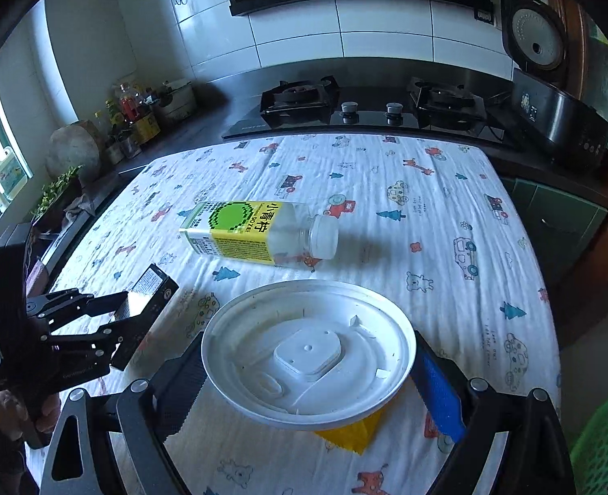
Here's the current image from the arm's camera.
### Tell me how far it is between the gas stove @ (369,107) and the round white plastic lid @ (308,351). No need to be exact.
0.66 m

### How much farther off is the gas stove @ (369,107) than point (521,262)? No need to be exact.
0.39 m

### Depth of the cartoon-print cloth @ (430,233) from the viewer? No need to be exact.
0.24 m

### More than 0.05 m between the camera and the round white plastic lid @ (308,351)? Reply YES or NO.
YES

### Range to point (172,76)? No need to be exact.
0.85 m

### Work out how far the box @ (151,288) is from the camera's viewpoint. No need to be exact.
0.20 m

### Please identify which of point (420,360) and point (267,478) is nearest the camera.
point (420,360)

